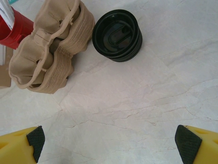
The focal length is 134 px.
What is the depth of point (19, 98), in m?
0.41
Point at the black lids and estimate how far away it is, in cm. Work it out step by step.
Position in the image: (117, 35)
Edges: (107, 12), (125, 61)
Size in pixels = sqrt((125 - 107)**2 + (61 - 12)**2) = 52 px
Real size ~ 10.0 cm
Depth = focal length * real size / size in pixels = 134 * 10.0 / 52 = 25.8 cm
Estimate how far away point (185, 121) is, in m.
0.24
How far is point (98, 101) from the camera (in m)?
0.31
